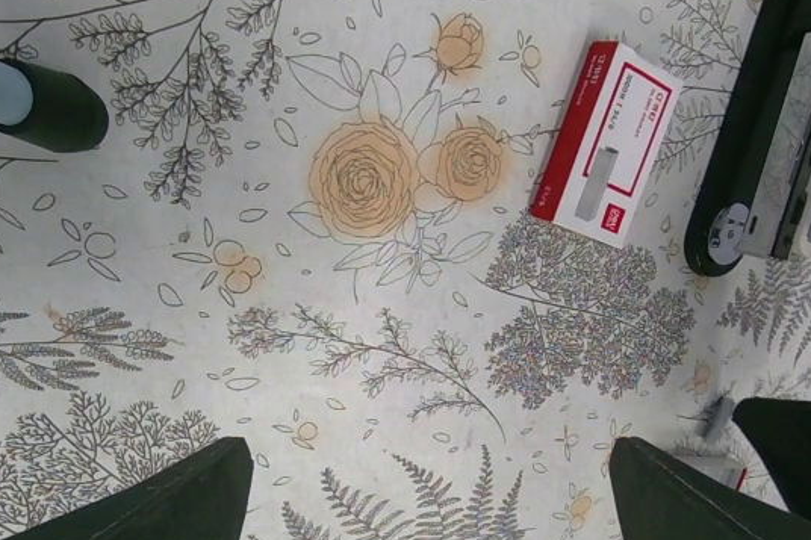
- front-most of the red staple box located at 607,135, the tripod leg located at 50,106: The tripod leg.
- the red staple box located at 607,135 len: 6.7 cm.
